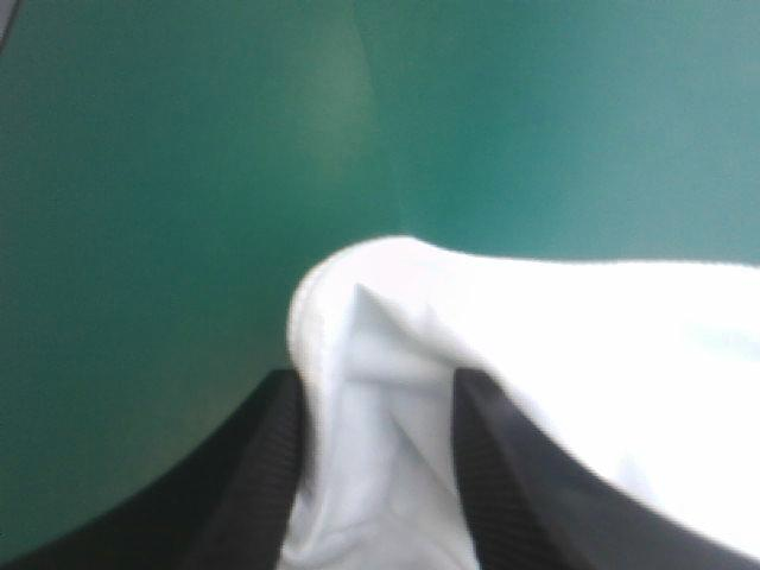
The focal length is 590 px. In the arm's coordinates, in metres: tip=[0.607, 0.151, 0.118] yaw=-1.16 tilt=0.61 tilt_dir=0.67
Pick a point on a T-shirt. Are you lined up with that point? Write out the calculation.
T-shirt: at (570, 355)
Going straight down, the gripper lands at: (390, 408)
Offset right in the picture ~ 0.039 m
Offset up in the picture ~ 0.010 m
Picture right, in the arm's axes = (cos(yaw), sin(yaw)) = (cos(-1.16), sin(-1.16)) = (0.399, -0.917)
Picture up, in the arm's axes = (-sin(yaw), cos(yaw)) = (0.917, 0.399)
Move = offset right * picture right + offset up * picture up = 0.039 * (0.399, -0.917) + 0.010 * (0.917, 0.399) = (0.025, -0.032) m
Target = tip + move = (0.607, 0.151) + (0.025, -0.032) = (0.632, 0.119) m
Length of the move = sqrt(0.025**2 + (-0.032)**2) = 0.041 m
Lined up (within 0.02 m)? 0.041 >= 0.02, so no
